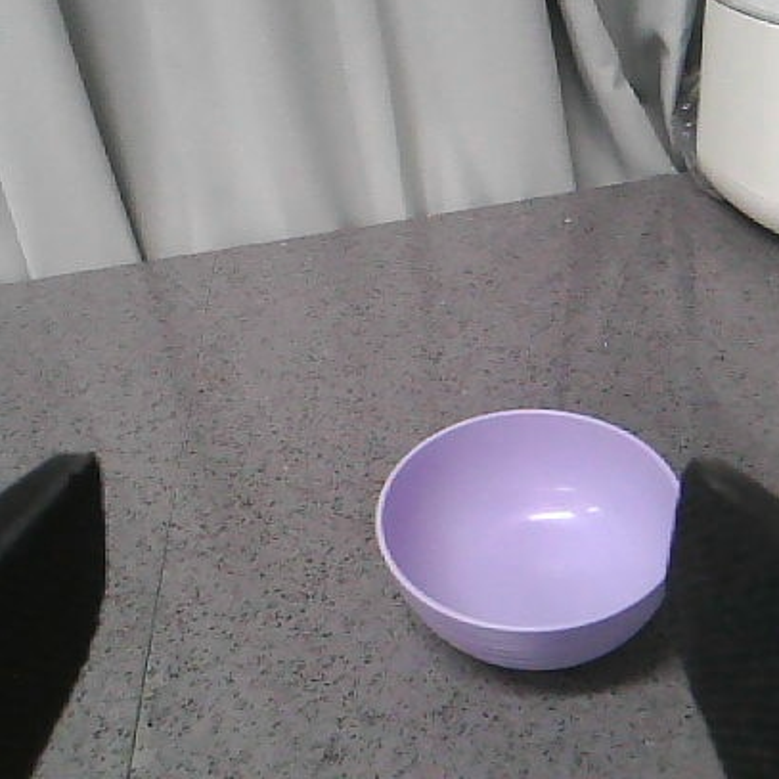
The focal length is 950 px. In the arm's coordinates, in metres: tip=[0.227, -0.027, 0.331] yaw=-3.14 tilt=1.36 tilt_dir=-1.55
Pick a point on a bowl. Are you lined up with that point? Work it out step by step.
Bowl: pixel (525, 519)
Spot straight below the gripper: below the picture
Gap right in the picture: about 0.045 m
Gap up in the picture: about 0.242 m
Picture right, in the arm's axes = (cos(yaw), sin(yaw)) = (cos(-3.14), sin(-3.14)) = (-1.000, -0.002)
Picture up, in the arm's axes = (-sin(yaw), cos(yaw)) = (0.002, -1.000)
Move = gap right * picture right + gap up * picture up = 0.045 * (-1.000, -0.002) + 0.242 * (0.002, -1.000) = (-0.045, -0.242) m
Target = tip + move = (0.227, -0.027) + (-0.045, -0.242) = (0.182, -0.269) m
Length of the move = sqrt((-0.045)^2 + (-0.242)^2) = 0.246 m
Lined up (within 0.02 m)? 0.246 >= 0.02, so no
